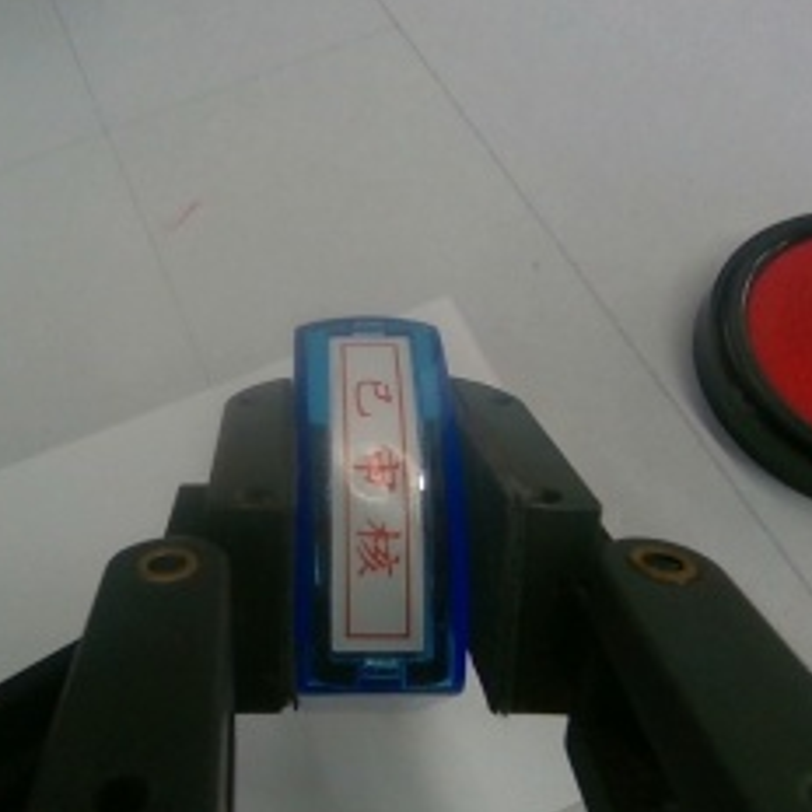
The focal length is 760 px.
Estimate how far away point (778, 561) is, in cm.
14.9
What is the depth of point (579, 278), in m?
0.182
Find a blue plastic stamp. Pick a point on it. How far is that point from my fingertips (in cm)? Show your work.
Where the fingertips would meet: at (360, 445), depth ~ 11.2 cm
Blue plastic stamp: at (379, 505), depth ~ 8.9 cm
Ahead = object depth - fingertip depth = 8.9 - 11.2 = -2.3 cm
Right of the fingertips ~ 0.0 cm
Down from the fingertips ~ 0.6 cm
Distance = sqrt(ahead**2 + right**2 + down**2) = sqrt((-2.3)**2 + 0.0**2 + 0.6**2) = 2.4 cm
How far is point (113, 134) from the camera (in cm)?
21.8
